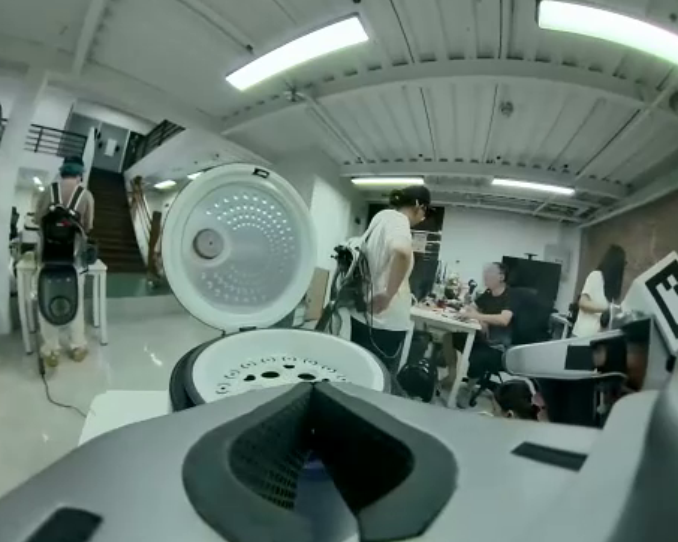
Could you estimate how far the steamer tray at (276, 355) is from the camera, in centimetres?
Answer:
It's roughly 32.8 cm from the lens.
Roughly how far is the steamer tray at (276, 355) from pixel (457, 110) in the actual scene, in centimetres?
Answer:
Approximately 294.2 cm.
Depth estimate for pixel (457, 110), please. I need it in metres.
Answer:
I'd estimate 2.077 m.
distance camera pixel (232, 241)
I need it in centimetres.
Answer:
Looks like 32.3 cm.
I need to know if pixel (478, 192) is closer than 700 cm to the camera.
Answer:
yep
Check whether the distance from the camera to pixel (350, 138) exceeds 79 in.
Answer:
yep
